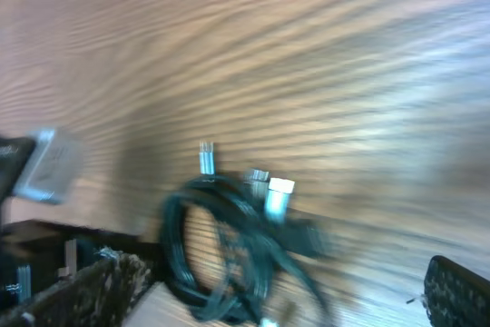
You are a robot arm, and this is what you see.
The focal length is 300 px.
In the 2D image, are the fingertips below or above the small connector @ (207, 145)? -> below
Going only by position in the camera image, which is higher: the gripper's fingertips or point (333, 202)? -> point (333, 202)
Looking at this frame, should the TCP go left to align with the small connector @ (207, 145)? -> yes
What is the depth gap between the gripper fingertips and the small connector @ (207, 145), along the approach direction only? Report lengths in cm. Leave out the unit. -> 12.4
